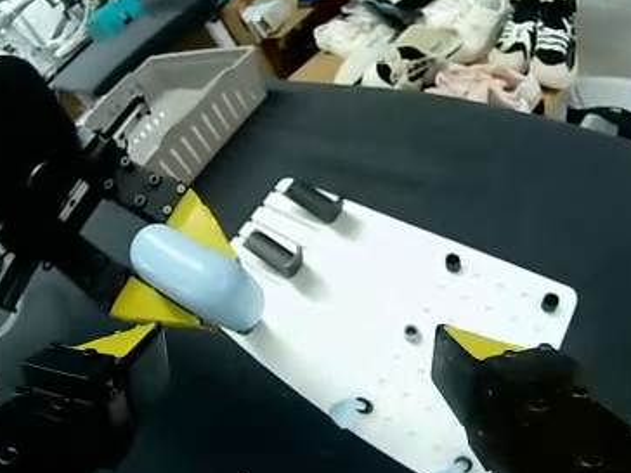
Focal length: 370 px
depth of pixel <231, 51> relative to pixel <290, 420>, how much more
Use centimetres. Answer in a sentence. Pixel <231, 51> is farther by 22.1 centimetres.
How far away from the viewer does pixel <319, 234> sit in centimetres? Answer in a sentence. That's 32.5 centimetres.
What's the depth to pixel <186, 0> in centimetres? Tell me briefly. Estimated at 114.4 centimetres.
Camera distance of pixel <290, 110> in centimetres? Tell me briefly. About 46.4 centimetres.
